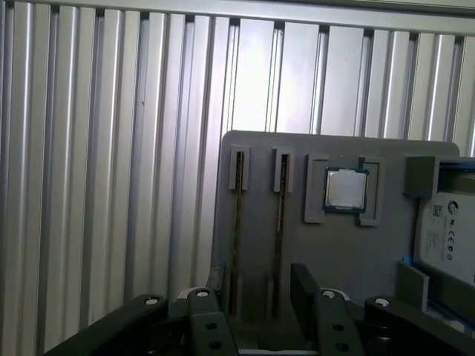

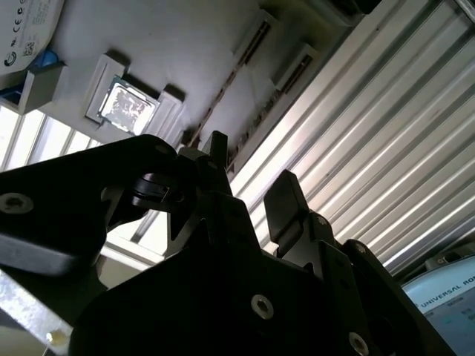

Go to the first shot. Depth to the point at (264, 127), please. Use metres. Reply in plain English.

It's about 0.26 m away.

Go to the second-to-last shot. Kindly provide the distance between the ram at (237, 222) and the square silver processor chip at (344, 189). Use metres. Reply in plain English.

~0.09 m

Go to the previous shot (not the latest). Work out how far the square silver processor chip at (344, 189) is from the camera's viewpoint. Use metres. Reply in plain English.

Roughly 0.24 m.

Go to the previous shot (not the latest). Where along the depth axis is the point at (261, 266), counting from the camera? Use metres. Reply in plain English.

It's roughly 0.26 m from the lens.

